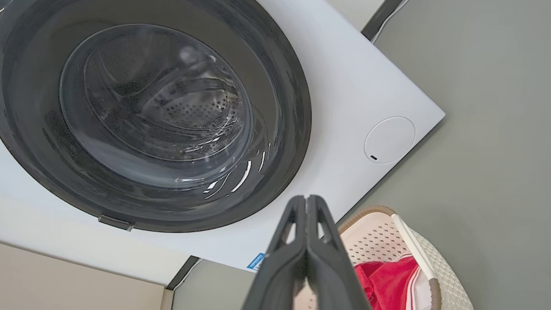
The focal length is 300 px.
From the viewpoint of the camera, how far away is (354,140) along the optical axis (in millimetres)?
614

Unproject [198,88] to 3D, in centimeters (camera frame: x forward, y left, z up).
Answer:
(55.7, 13.6, 11.9)

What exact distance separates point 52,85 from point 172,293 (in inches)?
63.19

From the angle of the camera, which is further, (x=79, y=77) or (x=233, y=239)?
(x=233, y=239)

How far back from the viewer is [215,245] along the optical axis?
2.394ft

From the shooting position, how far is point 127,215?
61.8 cm

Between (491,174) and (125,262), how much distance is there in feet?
5.619

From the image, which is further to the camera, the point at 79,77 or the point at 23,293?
the point at 23,293

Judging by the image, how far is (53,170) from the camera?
0.555 metres

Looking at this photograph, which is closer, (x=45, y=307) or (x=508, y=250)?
(x=508, y=250)

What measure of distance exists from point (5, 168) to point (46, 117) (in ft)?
0.510

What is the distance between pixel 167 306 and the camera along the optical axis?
170.1 centimetres

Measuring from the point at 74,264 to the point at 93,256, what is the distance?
0.142m

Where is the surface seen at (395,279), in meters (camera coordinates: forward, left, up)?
(0.479, -0.204, -0.213)

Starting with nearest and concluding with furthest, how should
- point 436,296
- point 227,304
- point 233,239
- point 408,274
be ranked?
point 436,296, point 408,274, point 233,239, point 227,304

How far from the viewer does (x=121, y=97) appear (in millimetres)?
554

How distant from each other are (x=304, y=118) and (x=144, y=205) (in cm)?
37.0

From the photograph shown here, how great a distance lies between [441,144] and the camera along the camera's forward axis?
640 millimetres

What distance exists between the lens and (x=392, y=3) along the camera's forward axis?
107.0cm

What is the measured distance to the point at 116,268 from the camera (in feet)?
5.378

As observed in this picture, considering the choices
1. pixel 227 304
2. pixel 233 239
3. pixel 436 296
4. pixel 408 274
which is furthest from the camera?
pixel 227 304

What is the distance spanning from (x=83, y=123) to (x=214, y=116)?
22.4cm

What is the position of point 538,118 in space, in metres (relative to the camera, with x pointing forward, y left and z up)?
(0.483, -0.463, 0.067)
